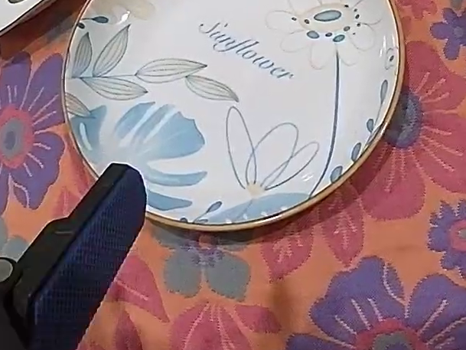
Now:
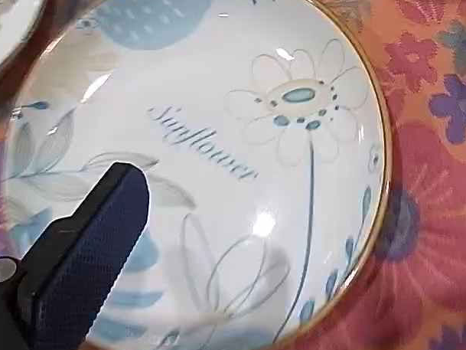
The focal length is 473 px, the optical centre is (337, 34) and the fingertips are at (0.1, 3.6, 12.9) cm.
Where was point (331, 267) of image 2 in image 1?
[355, 141]
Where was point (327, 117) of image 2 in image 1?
[351, 32]
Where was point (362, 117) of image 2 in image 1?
[380, 30]
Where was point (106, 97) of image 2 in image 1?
[160, 15]
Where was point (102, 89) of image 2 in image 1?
[157, 8]
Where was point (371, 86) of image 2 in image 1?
[389, 6]
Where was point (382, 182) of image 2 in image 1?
[395, 78]
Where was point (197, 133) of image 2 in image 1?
[242, 43]
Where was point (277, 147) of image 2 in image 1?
[309, 54]
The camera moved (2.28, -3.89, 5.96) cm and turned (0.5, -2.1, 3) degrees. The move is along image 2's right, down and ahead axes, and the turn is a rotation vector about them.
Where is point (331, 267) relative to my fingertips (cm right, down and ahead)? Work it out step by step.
Match in image 1: (355, 141)
Lens distortion: too large to triangulate
Depth by eye ≈ 17.5 cm
Right of the camera ≈ -0.3 cm
Down from the camera ≈ 9.4 cm
Offset = (right, down, depth) - fingertips = (-0.3, 9.4, 17.5) - (0.1, 3.6, 12.9) = (-0.4, 5.8, 4.6) cm
Is that point where the fingertips would close? no
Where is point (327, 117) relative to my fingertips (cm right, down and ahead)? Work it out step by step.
Match in image 1: (351, 32)
Lens distortion: small
Corrected for the turn = (351, 32) rotated by (-0.5, 2.1, -3) degrees = (368, 35)
Parallax in y = 35 - 117 = -82 px
Pixels from centre = 35 - 34 = 1 px
Depth = (focal length × move down - pixels from centre × move ahead) / parallax = (473 × (-3.89) - 1 × 5.96) / (-82) = (-1839.97 - 5.96) / (-82) = -1845.93 / (-82) = 22.5 cm
Right of the camera = (x - centre x) × depth / focal length = (327 - 337) × 22.5 / 473 = -0.5 cm
Down from the camera = (y - centre y) × depth / focal length = (117 - 34) × 22.5 / 473 = 3.9 cm
Offset = (right, down, depth) - fingertips = (-0.5, 3.9, 22.5) - (0.1, 3.6, 12.9) = (-0.6, 0.3, 9.6) cm
Is that point where the fingertips would close? no
